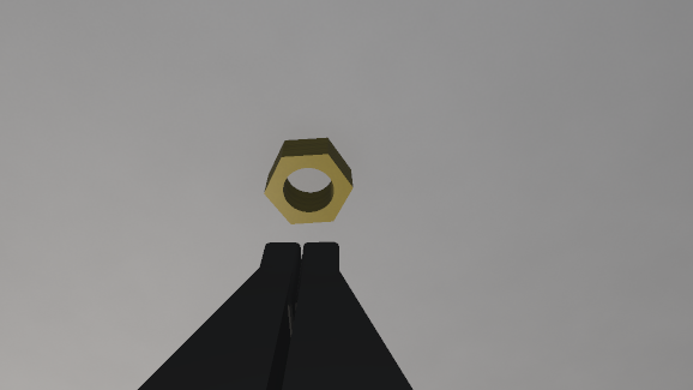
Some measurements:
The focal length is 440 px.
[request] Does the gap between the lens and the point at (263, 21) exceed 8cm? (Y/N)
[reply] Y
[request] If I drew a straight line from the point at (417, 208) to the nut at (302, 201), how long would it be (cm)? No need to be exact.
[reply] ~4cm
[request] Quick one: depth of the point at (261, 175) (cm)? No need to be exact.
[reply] ~16cm
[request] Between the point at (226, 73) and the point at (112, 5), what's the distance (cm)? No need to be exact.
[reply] ~4cm
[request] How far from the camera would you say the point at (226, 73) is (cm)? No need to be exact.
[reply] ~14cm
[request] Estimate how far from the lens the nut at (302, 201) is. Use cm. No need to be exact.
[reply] ~16cm
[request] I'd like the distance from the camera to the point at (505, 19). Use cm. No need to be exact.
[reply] ~14cm
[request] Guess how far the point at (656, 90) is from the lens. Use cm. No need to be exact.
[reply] ~15cm
